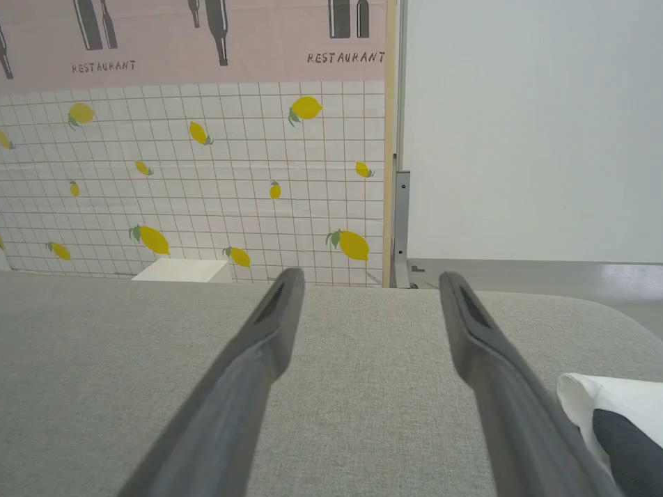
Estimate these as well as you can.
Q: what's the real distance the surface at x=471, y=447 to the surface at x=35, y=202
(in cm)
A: ~133.2 centimetres
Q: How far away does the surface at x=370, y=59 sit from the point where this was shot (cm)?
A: About 75.3 centimetres.
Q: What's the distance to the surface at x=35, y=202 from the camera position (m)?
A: Close to 1.077 metres.
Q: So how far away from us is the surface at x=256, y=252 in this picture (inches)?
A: The camera is 40.0 inches from the surface at x=256, y=252.
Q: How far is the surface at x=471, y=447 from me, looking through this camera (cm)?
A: Estimated at 23.3 centimetres.
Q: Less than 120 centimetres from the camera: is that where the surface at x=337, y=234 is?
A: yes
